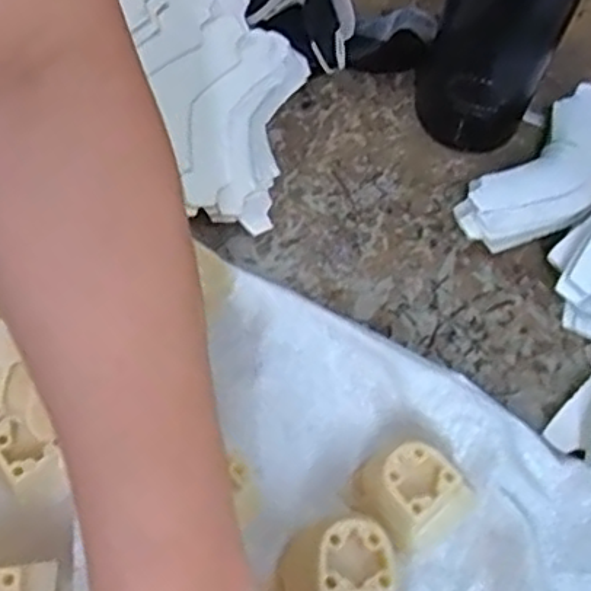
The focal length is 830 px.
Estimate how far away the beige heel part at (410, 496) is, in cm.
37.2
